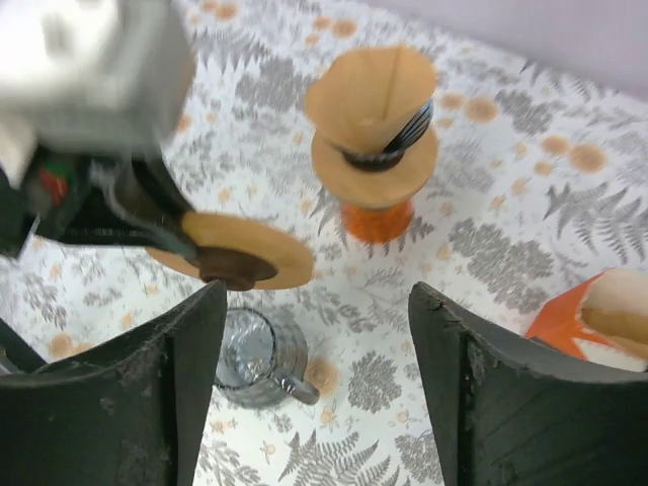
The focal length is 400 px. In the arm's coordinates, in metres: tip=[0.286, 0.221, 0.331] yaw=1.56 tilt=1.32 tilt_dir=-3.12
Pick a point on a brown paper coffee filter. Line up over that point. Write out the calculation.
Brown paper coffee filter: pixel (375, 88)
Going straight down, the gripper lands at: (355, 379)
Offset right in the picture ≈ 0.037 m
Offset up in the picture ≈ 0.218 m
Picture right, in the arm's axes = (cos(yaw), sin(yaw)) = (cos(1.56), sin(1.56)) = (0.011, 1.000)
Picture up, in the arm's axes = (-sin(yaw), cos(yaw)) = (-1.000, 0.011)
Move = offset right * picture right + offset up * picture up = 0.037 * (0.011, 1.000) + 0.218 * (-1.000, 0.011) = (-0.218, 0.039) m
Goal = tip + move = (0.286, 0.221) + (-0.218, 0.039) = (0.068, 0.260) m
Distance to move = sqrt((-0.218)^2 + 0.039^2) = 0.221 m
Lined up before the move (within 0.02 m)? 0.221 >= 0.02, so no
